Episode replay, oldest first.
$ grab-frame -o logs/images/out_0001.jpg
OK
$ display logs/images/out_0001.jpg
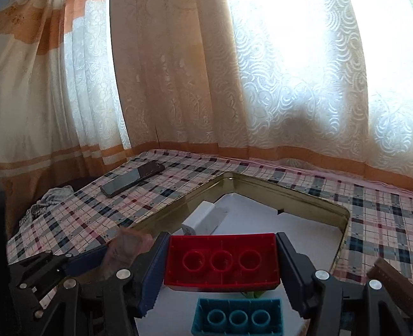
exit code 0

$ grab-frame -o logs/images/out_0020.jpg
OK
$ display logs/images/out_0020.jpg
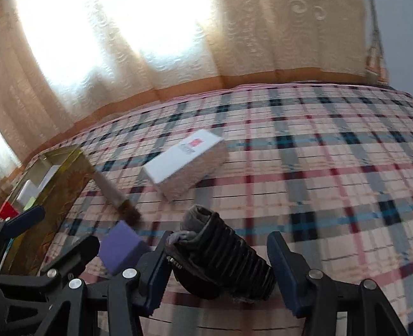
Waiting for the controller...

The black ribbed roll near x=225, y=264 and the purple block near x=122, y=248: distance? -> 3.6 in
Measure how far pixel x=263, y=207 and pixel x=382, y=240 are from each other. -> 4.1 in
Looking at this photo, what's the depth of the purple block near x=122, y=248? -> 5.2 in
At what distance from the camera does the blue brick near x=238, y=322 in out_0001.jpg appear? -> 4.2 in
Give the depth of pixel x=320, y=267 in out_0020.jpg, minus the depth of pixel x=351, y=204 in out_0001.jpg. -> -6.0 in
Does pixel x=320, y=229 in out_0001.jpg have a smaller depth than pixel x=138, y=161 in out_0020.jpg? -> yes
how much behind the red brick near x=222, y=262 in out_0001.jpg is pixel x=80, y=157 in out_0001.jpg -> 35.2 in
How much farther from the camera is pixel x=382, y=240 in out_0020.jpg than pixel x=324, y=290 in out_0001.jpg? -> 1.6 in
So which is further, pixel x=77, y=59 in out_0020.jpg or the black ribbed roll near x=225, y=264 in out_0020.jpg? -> pixel x=77, y=59 in out_0020.jpg
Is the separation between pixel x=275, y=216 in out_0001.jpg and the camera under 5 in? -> no
